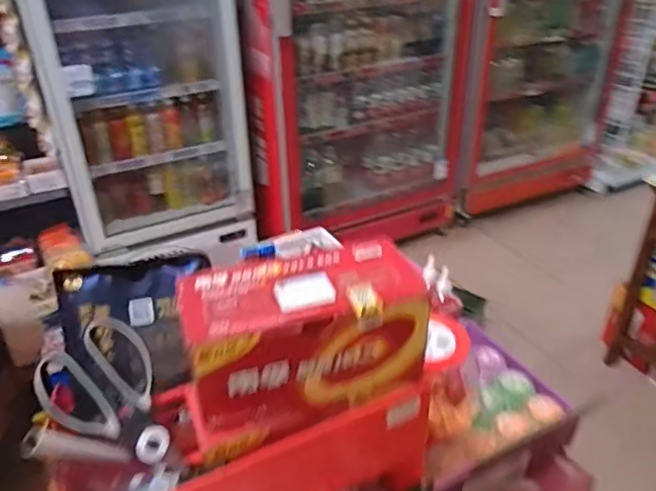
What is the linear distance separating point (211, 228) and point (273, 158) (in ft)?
1.359

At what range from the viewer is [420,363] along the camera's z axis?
47.5 centimetres

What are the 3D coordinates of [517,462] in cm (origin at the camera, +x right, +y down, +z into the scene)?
(24.1, 27.7, 72.8)

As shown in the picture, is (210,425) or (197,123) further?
(197,123)

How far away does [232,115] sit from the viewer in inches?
92.59

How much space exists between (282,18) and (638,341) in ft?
5.621

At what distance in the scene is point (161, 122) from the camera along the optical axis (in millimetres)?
2467

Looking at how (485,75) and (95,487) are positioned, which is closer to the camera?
(95,487)

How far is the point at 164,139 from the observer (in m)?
2.534

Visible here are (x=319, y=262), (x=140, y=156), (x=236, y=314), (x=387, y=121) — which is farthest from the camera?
(x=387, y=121)

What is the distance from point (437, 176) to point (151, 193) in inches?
53.91

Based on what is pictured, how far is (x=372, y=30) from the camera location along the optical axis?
249.8cm

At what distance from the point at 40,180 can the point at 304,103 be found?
3.888ft

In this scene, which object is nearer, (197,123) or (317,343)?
(317,343)

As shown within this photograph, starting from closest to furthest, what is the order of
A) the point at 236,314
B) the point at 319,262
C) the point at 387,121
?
1. the point at 236,314
2. the point at 319,262
3. the point at 387,121

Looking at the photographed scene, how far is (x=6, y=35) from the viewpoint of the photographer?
213.7 cm

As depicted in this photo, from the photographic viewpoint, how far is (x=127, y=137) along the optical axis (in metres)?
2.387

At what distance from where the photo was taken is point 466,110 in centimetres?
278.9

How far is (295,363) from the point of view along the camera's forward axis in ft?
1.415

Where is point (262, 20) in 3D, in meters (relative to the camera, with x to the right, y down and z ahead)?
(-0.265, -0.913, 2.311)

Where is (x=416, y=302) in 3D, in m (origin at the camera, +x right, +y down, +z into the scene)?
(0.068, 0.044, 0.443)

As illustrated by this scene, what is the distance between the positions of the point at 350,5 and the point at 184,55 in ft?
2.381

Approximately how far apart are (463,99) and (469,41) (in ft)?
0.861
